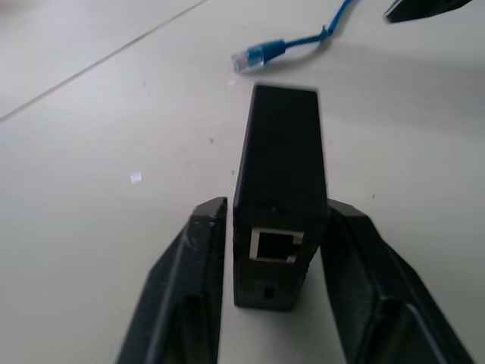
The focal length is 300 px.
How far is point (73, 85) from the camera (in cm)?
21.8
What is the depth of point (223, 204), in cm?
9.8
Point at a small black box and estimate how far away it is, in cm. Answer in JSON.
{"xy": [280, 197], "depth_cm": 7.6}
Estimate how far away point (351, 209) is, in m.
0.09
